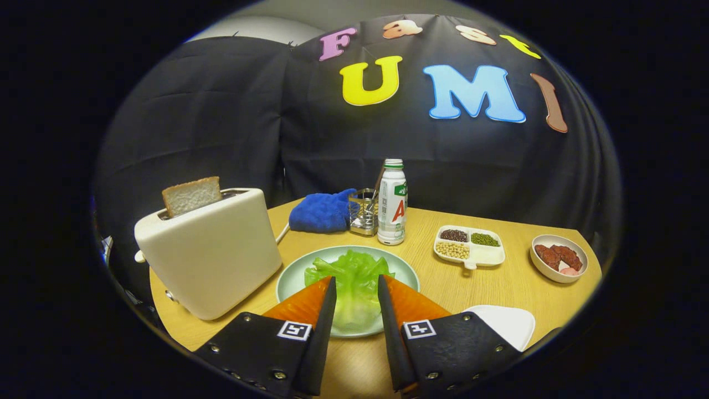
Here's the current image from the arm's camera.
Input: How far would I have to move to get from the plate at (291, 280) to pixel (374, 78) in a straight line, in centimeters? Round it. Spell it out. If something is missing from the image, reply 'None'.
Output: eighty-six centimetres
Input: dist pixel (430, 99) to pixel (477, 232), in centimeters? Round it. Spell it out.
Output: fifty-four centimetres
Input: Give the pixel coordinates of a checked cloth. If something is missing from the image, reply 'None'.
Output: None
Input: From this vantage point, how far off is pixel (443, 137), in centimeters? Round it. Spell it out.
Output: fifty-four centimetres
